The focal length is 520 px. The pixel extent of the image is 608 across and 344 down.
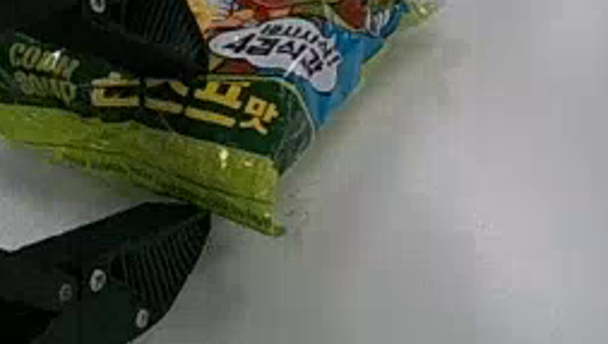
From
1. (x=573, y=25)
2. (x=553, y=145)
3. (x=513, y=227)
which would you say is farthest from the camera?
(x=573, y=25)

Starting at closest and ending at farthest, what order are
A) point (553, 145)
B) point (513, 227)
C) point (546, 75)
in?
1. point (513, 227)
2. point (553, 145)
3. point (546, 75)

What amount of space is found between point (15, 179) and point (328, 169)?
0.127 m

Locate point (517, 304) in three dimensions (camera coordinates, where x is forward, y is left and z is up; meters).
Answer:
(0.190, -0.080, -0.050)

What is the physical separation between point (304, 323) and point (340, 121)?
0.118 metres

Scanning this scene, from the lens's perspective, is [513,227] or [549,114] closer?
[513,227]

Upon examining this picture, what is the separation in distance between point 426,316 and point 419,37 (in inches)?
8.55

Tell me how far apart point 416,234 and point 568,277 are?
6.3cm

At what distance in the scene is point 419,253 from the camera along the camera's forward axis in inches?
8.16

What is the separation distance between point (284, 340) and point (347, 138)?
0.112m

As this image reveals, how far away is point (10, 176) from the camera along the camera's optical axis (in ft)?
0.754

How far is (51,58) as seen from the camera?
0.208m

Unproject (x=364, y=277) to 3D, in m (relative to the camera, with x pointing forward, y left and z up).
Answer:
(0.198, -0.023, -0.040)

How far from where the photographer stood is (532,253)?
209mm

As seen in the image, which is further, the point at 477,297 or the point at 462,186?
the point at 462,186

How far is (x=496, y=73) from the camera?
1.041 ft

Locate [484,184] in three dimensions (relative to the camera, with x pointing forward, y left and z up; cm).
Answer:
(23.9, -8.5, -0.6)

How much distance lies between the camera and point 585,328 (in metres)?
0.184

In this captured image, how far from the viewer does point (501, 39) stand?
13.89 inches

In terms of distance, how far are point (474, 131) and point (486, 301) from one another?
108 mm

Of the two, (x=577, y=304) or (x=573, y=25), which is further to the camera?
(x=573, y=25)

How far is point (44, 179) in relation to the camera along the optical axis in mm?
229

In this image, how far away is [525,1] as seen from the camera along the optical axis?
16.12 inches
